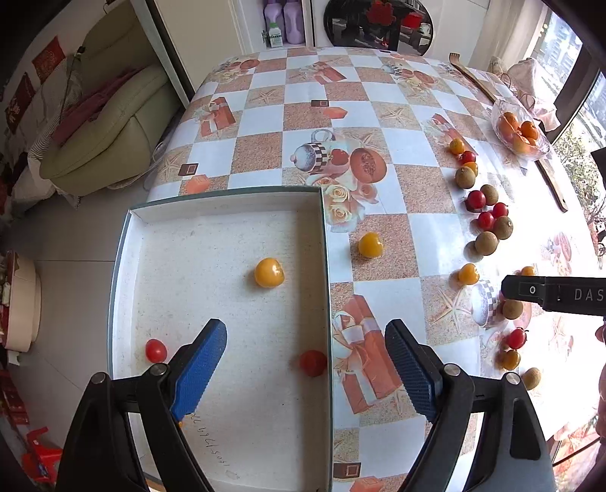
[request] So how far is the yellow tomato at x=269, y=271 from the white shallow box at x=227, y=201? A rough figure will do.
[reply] 0.08 meters
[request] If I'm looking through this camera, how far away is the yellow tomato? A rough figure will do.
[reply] 0.18 meters
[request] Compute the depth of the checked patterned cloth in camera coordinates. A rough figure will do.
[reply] 0.29 meters
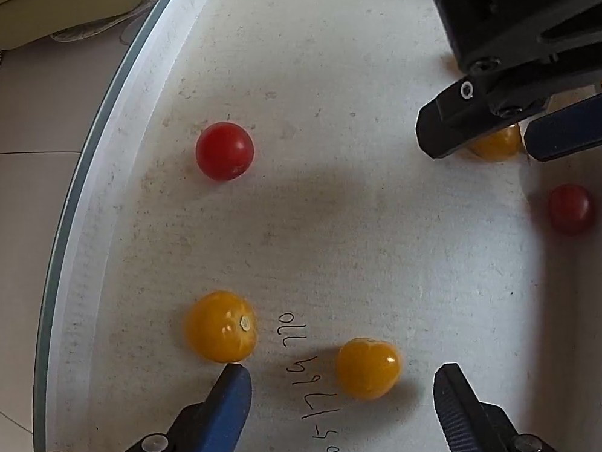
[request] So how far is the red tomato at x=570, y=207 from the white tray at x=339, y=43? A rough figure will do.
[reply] 0.13 meters
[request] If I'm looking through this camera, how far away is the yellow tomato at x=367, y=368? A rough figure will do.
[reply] 0.11 meters
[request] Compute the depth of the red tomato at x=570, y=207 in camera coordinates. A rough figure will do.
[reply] 0.13 meters
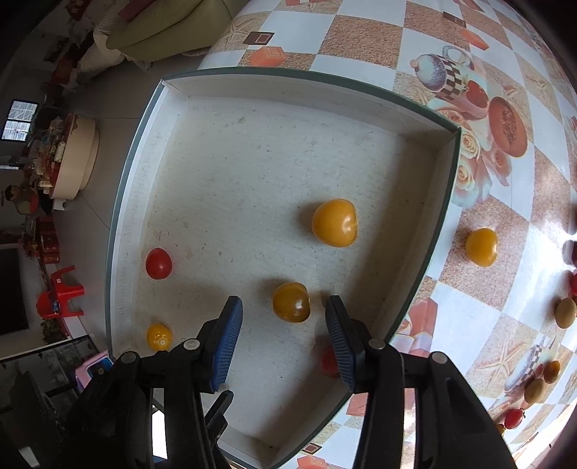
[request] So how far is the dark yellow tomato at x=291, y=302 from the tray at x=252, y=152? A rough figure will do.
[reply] 0.10 meters
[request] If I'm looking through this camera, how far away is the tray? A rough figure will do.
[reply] 0.14 meters
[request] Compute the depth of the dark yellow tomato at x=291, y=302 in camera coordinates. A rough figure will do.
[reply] 0.11 meters
